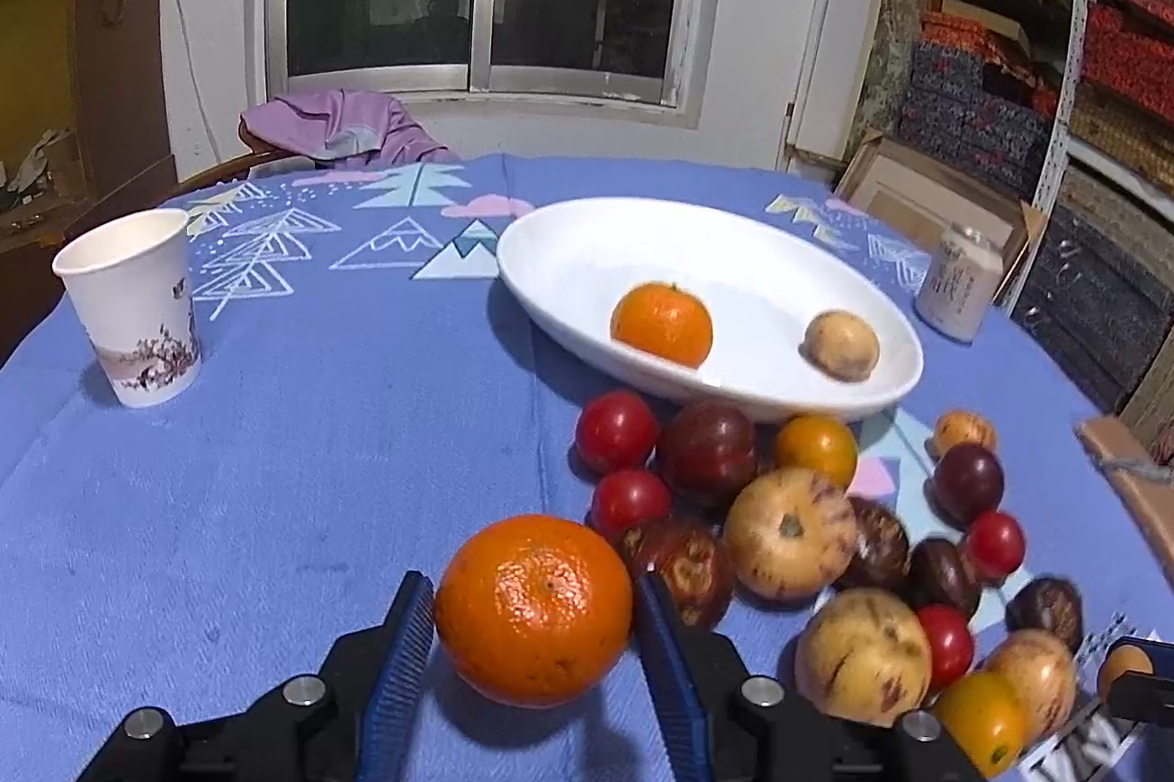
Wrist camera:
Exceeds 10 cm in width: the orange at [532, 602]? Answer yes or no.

No.

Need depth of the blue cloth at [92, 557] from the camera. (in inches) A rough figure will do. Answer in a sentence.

The camera is separated from the blue cloth at [92, 557] by 6 in.

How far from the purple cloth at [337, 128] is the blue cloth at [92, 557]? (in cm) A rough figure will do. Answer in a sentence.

The distance separating the blue cloth at [92, 557] and the purple cloth at [337, 128] is roughly 102 cm.

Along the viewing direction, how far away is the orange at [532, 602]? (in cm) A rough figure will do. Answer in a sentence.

The orange at [532, 602] appears at a camera distance of 11 cm.

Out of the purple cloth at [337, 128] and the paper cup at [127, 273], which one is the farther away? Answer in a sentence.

Of the purple cloth at [337, 128] and the paper cup at [127, 273], the more remote from the camera is the purple cloth.

